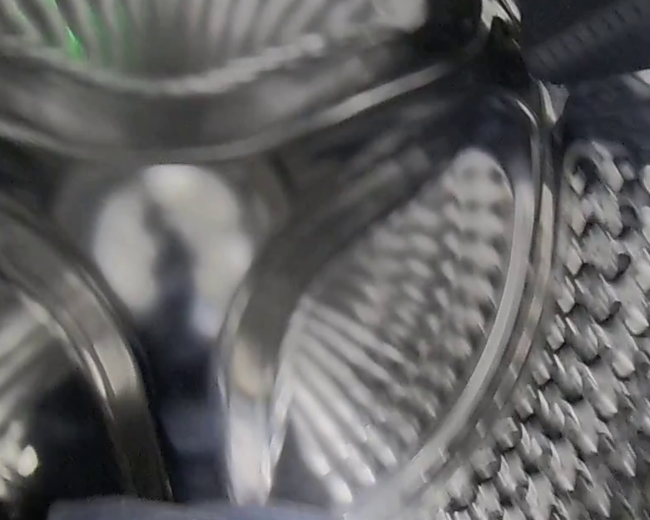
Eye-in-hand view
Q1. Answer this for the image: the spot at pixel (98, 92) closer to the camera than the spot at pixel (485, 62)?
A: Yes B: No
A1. A

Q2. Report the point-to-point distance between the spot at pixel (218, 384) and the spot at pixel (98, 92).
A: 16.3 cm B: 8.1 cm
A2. A

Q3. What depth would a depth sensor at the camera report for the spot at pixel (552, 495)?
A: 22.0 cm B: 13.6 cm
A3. A

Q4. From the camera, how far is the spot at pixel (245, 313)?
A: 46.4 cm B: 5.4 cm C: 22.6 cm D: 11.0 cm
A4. C

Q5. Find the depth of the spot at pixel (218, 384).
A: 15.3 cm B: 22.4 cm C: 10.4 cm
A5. B

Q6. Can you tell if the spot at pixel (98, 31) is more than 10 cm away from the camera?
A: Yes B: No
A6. A

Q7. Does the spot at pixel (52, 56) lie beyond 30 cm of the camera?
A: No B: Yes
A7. A

